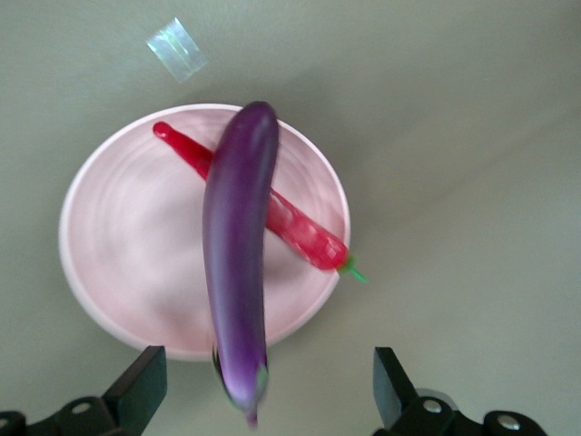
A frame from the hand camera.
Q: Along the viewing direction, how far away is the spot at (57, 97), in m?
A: 0.217 metres.
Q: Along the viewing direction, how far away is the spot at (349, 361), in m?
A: 0.359 metres.
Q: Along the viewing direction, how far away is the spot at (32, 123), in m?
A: 0.219 metres.
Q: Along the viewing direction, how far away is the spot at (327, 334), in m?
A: 0.339 metres.
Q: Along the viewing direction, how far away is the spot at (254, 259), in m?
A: 0.234 metres.
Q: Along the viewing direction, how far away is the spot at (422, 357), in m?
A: 0.383 metres.
